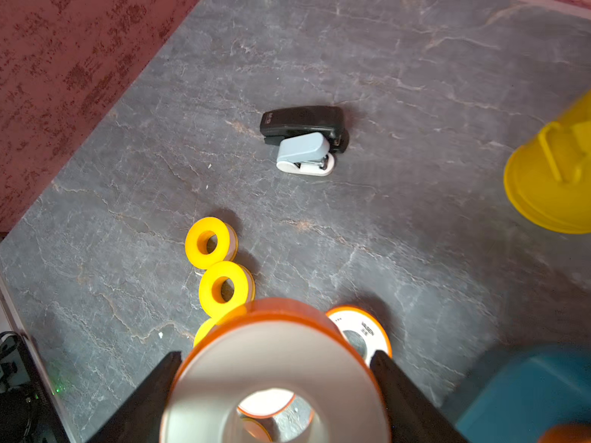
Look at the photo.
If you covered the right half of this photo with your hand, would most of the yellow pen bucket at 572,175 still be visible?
no
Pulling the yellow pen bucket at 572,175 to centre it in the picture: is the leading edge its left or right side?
left
